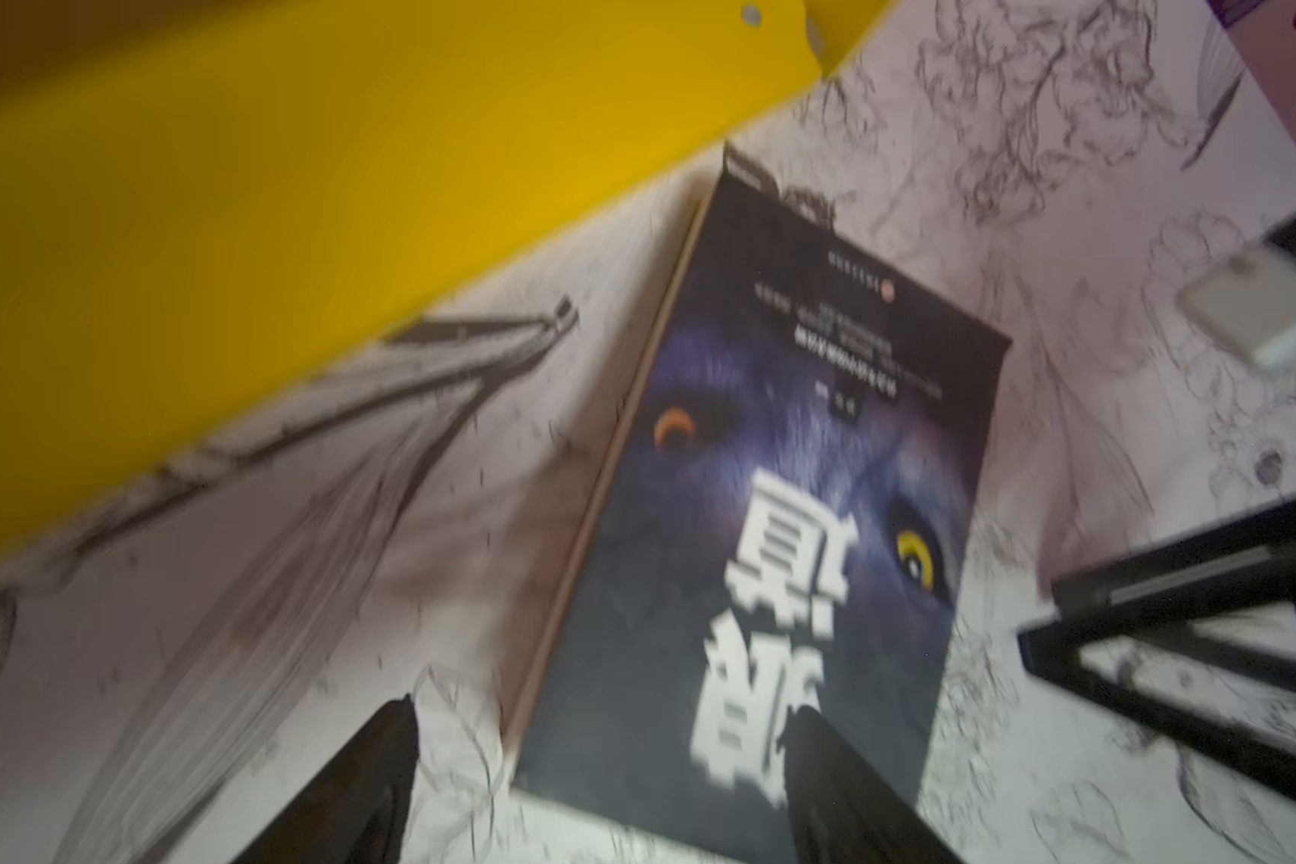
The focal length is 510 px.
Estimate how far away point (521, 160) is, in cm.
19.0
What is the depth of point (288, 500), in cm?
16.6
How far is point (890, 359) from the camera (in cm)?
20.9
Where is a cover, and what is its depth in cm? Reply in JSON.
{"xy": [764, 591], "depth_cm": 17.1}
